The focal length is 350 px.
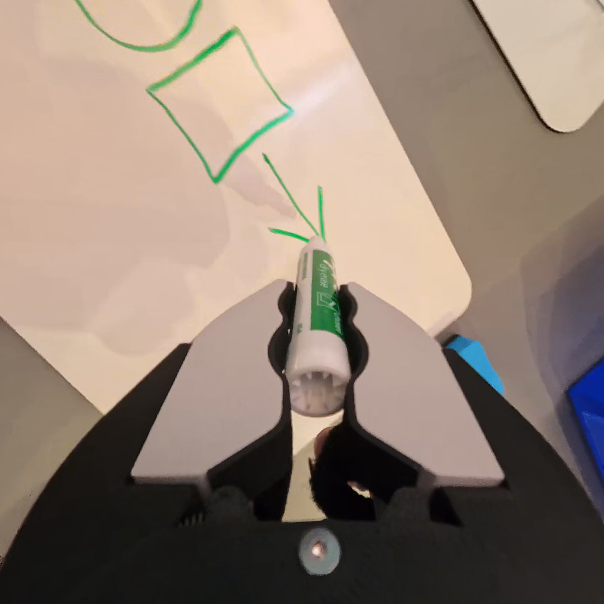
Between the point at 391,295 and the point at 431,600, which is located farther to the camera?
the point at 391,295

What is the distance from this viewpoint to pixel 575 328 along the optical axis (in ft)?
0.898

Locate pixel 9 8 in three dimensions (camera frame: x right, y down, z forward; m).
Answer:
(-0.125, -0.127, 0.162)

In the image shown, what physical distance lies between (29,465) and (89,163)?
154mm

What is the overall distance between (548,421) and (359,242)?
0.744ft

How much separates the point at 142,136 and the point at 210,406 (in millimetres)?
158

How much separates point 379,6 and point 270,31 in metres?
0.068

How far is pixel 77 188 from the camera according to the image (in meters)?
0.176

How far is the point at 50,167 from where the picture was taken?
0.172 meters

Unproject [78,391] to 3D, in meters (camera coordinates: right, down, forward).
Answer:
(-0.113, 0.046, 0.186)

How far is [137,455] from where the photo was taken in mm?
67

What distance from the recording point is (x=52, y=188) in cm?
17.3

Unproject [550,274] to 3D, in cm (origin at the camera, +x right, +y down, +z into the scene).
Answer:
(19.4, -2.1, 26.0)

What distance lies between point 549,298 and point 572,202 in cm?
7.4

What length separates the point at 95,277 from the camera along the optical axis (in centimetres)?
18.2

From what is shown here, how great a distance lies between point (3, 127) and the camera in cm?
16.6

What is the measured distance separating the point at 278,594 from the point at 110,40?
0.222m

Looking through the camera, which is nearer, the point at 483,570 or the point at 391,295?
the point at 483,570

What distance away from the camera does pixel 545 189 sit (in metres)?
0.249

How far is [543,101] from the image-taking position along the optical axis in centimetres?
23.6
